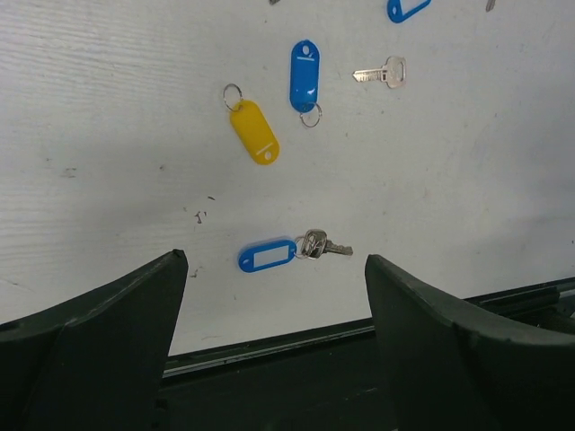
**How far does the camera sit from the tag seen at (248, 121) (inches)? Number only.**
9.6

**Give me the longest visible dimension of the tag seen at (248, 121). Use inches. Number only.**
1.9

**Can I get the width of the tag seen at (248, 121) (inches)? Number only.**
0.9

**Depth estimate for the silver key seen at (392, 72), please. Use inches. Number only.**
11.3

